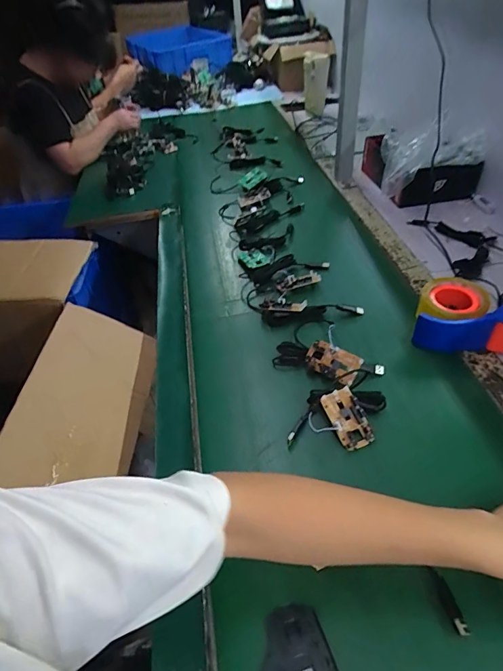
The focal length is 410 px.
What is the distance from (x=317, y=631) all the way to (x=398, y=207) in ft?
2.92

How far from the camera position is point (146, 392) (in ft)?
2.23

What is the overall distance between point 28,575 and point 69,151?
1467mm

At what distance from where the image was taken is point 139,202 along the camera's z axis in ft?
3.82

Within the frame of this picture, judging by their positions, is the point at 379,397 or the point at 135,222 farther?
the point at 135,222

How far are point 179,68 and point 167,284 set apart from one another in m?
1.93

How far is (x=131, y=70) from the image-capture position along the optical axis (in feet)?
6.90

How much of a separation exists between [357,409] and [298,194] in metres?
0.70

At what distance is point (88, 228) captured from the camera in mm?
1075

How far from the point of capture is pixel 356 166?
1169 millimetres

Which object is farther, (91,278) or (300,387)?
(91,278)

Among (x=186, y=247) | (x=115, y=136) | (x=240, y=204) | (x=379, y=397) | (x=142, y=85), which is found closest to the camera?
(x=379, y=397)

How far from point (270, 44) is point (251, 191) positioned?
127.7cm

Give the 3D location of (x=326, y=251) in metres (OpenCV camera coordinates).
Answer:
(0.157, -0.176, 0.854)

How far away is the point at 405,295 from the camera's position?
737 mm

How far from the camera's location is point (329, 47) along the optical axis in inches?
75.33

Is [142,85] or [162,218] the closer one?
[162,218]

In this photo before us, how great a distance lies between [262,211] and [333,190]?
224 millimetres

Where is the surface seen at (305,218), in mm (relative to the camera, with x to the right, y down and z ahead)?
(129, -280, 977)

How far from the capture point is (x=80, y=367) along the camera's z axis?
2.160 feet

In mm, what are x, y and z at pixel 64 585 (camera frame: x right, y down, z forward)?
(-105, 141, 229)

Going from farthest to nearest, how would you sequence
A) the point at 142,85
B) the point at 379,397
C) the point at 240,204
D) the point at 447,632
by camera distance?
the point at 142,85 → the point at 240,204 → the point at 379,397 → the point at 447,632

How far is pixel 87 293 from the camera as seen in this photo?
1110mm
